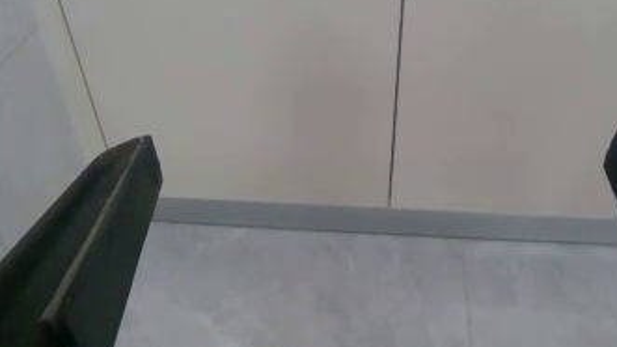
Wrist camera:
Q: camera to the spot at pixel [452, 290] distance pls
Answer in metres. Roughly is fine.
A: That's 0.92 metres.
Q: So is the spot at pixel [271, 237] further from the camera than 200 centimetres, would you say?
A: No
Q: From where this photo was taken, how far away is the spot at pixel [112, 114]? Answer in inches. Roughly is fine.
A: Around 32 inches.
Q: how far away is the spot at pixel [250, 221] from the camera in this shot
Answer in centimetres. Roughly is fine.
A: 103 centimetres.
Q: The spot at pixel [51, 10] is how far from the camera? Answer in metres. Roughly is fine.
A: Estimated at 0.72 metres.
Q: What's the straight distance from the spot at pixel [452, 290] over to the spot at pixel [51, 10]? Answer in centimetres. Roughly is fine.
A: Around 67 centimetres.
